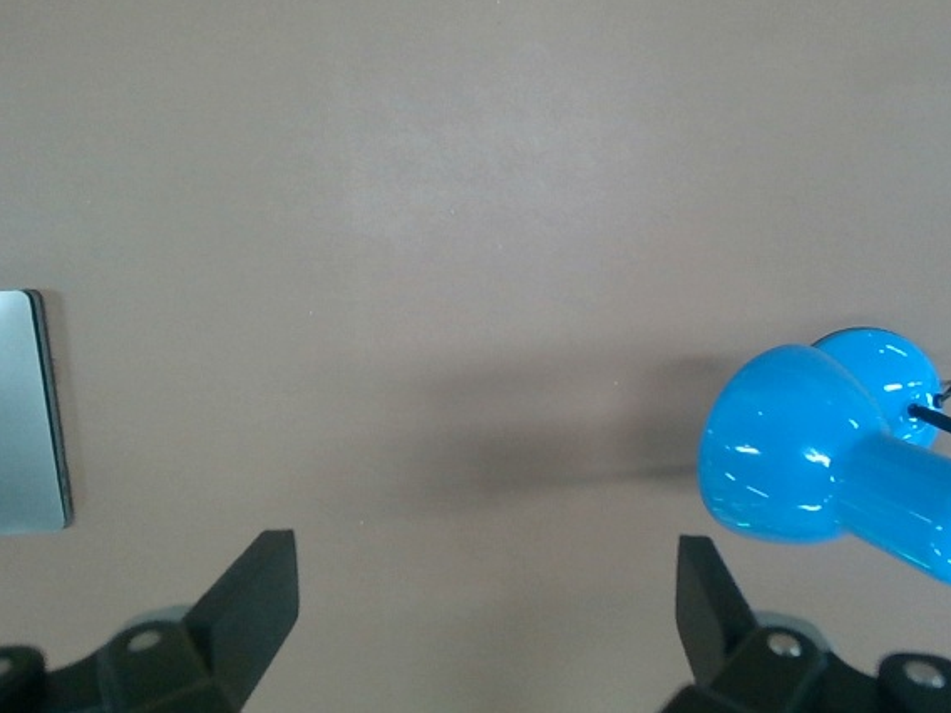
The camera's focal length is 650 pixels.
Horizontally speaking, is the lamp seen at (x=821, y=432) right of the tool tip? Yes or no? Yes.
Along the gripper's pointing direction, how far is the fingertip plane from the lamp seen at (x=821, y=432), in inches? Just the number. 6.2
